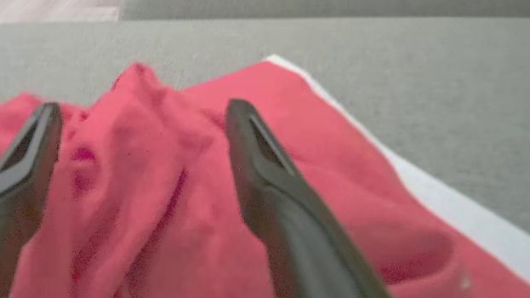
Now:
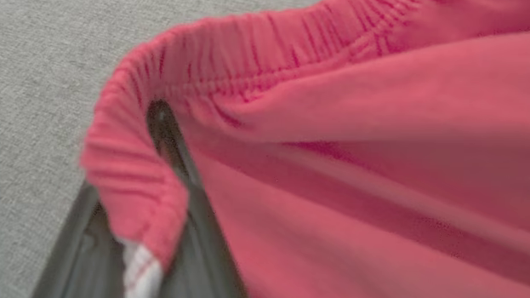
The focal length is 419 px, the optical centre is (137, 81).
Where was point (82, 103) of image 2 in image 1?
out of view
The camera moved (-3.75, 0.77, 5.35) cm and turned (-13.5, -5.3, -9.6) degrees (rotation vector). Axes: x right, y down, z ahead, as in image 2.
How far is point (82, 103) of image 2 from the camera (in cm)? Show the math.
In image 1: out of view, so can't triangulate
Estimated depth ~ 15.5 cm
